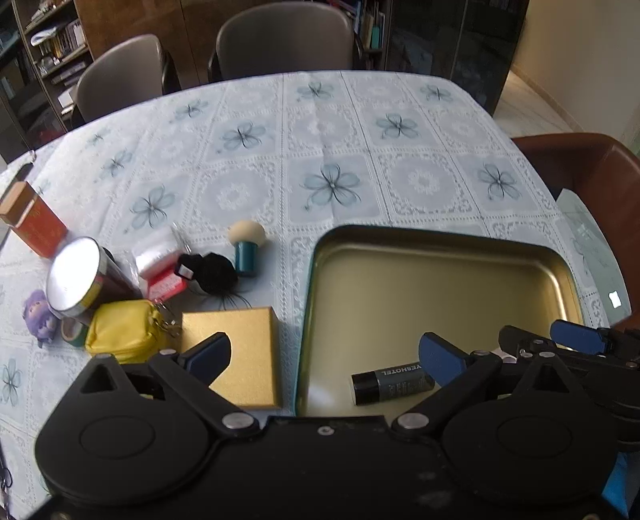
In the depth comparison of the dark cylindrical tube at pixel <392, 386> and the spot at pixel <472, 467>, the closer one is the spot at pixel <472, 467>.
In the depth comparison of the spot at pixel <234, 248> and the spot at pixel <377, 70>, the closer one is the spot at pixel <234, 248>.
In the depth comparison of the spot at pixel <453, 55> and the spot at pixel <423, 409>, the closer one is the spot at pixel <423, 409>.
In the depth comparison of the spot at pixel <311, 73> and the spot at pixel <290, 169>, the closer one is the spot at pixel <290, 169>.
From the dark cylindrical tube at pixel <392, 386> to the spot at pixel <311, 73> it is 613mm.
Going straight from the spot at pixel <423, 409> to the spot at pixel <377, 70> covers 1896mm.
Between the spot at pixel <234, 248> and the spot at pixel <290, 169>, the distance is 139mm.
